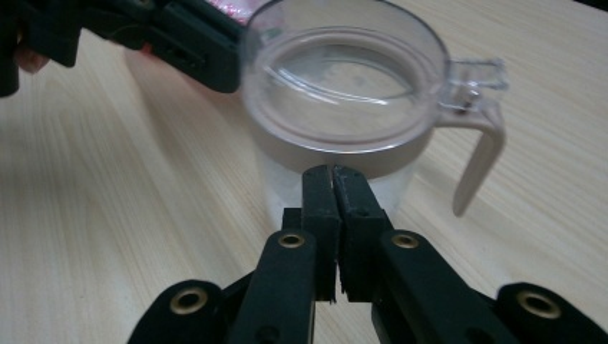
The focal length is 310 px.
Looking through the camera, the spot at x=105, y=95 is about 26cm away.
The spot at x=167, y=128 lies at roughly 24cm from the camera.
Taking depth into account, the spot at x=33, y=166 and the spot at x=210, y=224 are 14cm apart.
When the spot at x=578, y=55 and the spot at x=33, y=166 are compared by distance to the camera, the closer is the spot at x=33, y=166.
